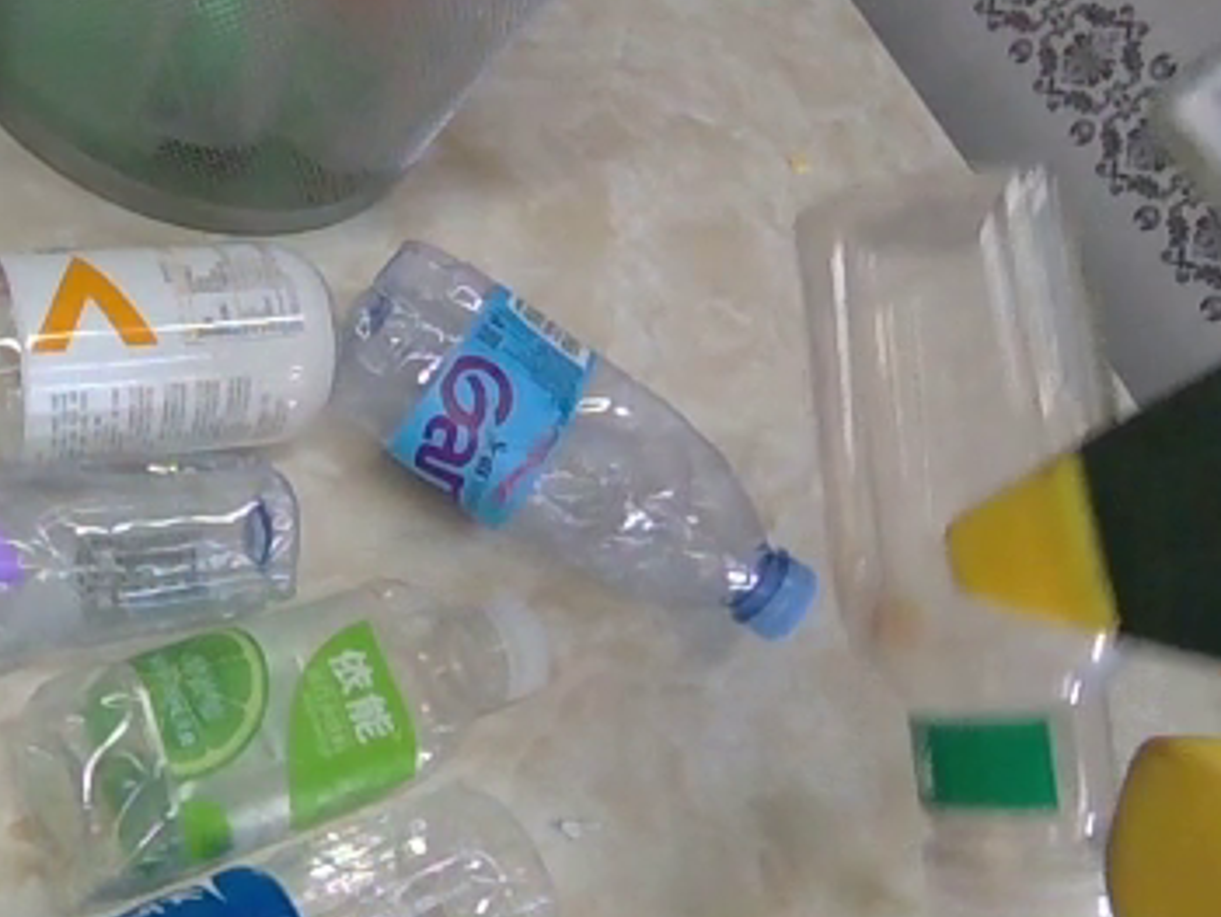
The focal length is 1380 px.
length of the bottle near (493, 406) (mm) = 194
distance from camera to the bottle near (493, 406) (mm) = 469
